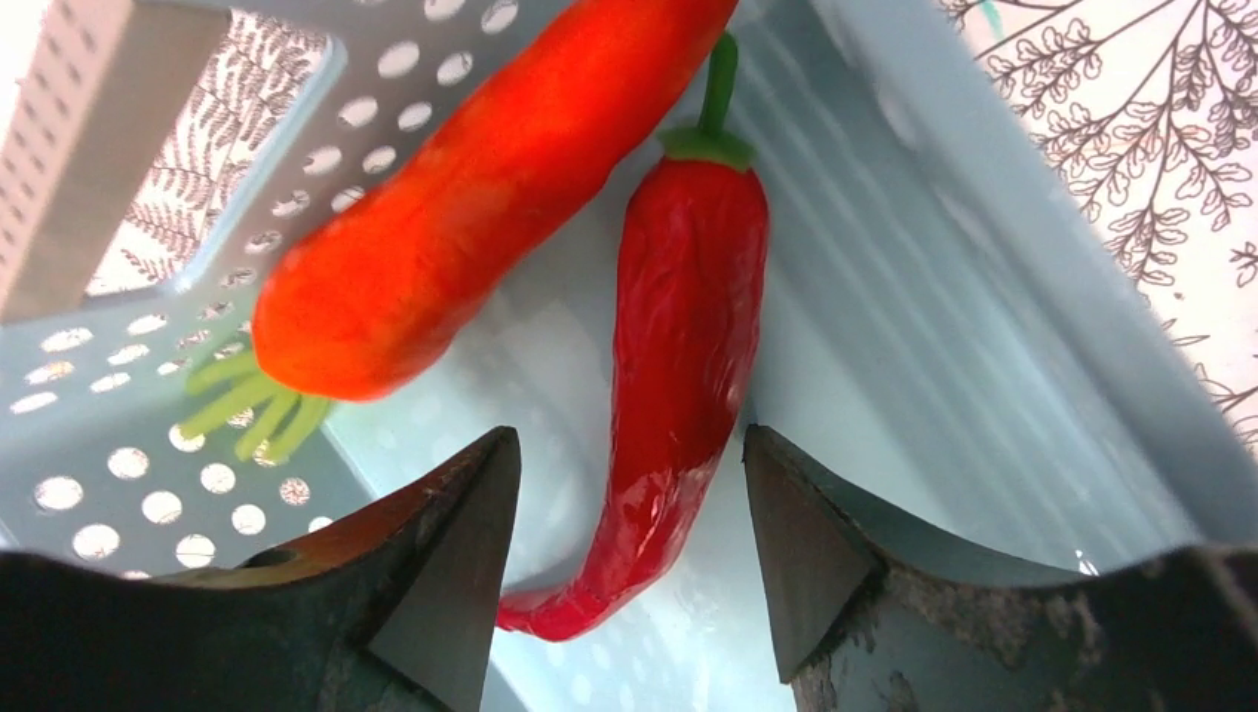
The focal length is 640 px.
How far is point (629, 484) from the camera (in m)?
0.14
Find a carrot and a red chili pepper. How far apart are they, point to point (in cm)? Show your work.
Carrot: at (512, 163), depth ≈ 11.6 cm
Red chili pepper: at (696, 215), depth ≈ 11.8 cm
Offset across the image ≈ 3.5 cm
Depth offset = 11.8 − 11.6 = 0.2 cm
Total distance = √(offset across the image² + depth offset²) = √(3.5² + 0.2²) = 3.5 cm
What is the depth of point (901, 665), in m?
0.06
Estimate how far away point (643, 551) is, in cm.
14.2
